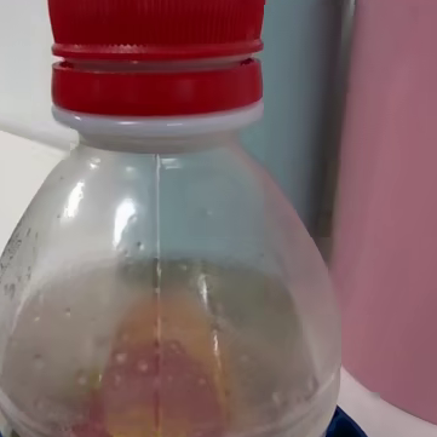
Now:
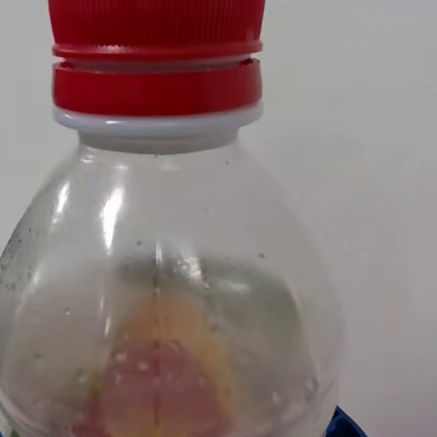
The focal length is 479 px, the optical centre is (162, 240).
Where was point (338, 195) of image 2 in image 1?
out of view
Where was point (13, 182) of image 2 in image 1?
out of view
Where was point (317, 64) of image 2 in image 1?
out of view
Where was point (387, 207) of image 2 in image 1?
out of view
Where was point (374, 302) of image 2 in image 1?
out of view
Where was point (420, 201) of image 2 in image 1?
out of view
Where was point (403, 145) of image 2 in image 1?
out of view
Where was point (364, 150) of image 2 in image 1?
out of view
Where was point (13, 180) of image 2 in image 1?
out of view
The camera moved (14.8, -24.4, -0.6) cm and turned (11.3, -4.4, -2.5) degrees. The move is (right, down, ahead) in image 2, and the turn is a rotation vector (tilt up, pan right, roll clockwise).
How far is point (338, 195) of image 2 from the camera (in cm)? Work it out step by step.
Same point in image 1: out of view, so can't triangulate
Depth by eye ≈ 20.9 cm
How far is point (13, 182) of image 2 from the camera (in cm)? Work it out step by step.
Same point in image 1: out of view, so can't triangulate
Depth by eye ≈ 45.0 cm
